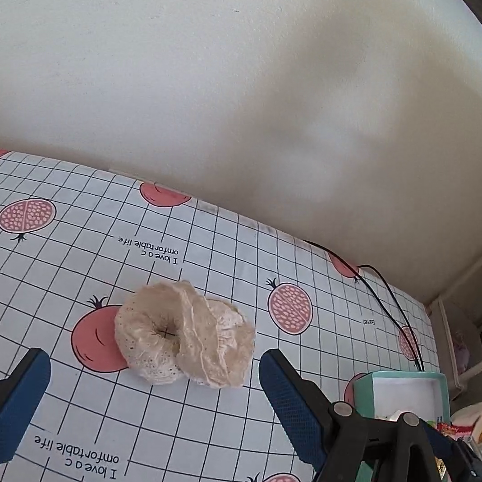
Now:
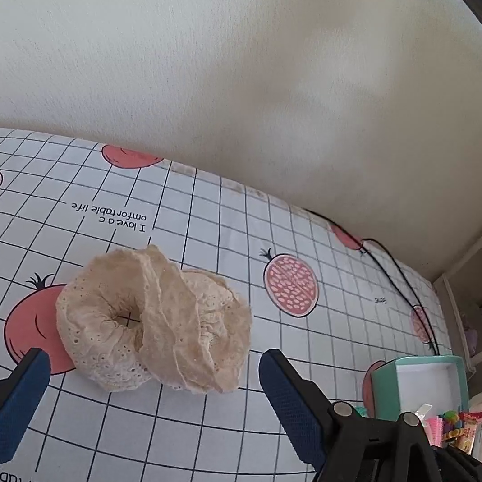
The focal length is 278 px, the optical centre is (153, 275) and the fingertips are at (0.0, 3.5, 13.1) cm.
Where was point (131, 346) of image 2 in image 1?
[170, 352]
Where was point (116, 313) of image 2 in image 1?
[157, 328]
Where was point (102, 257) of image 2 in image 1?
[148, 286]
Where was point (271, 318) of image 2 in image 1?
[271, 335]
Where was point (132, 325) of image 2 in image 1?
[169, 337]
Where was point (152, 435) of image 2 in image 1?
[180, 417]
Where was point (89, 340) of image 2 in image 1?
[142, 348]
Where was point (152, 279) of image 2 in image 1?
[188, 307]
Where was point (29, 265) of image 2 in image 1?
[87, 289]
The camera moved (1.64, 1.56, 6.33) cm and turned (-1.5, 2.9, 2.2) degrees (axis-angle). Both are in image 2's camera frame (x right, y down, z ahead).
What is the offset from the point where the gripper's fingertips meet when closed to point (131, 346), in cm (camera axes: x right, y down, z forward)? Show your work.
Same point in image 1: (170, 352)
Lens distortion: small
With the camera's turn undone = (170, 352) rotated by (1.5, -2.9, -2.2) degrees = (159, 344)
Shift in x = 159 - 131 = 28 px
Pixels from centre = 159 - 153 = 6 px
Depth = (focal length * move right - pixels from centre * move ahead) / shift = (278 * 1.64 - 6 * 6.33) / 28 = (455.92 - 37.98) / 28 = 417.94 / 28 = 14.9 cm
Right of the camera = (x - centre x) * depth / focal length = (131 - 153) * 14.9 / 278 = -1.2 cm
Down from the camera = (y - centre y) * depth / focal length = (346 - 275) * 14.9 / 278 = 3.8 cm
From the fingertips = (right, down, depth) - fingertips = (-1.2, 3.8, 14.9) - (0.0, 3.5, 13.1) = (-1.2, 0.3, 1.8) cm
If I closed now, would that point be between the fingertips? no
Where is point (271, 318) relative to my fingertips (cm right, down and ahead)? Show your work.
Same point in image 1: (271, 335)
Lens distortion: too large to triangulate
Depth ~ 19.7 cm
Right of the camera ~ 9.1 cm
Down from the camera ~ 3.3 cm
From the fingertips = (right, down, depth) - fingertips = (9.1, 3.3, 19.7) - (0.0, 3.5, 13.1) = (9.1, -0.2, 6.6) cm
If I closed now, would that point be between the fingertips? no
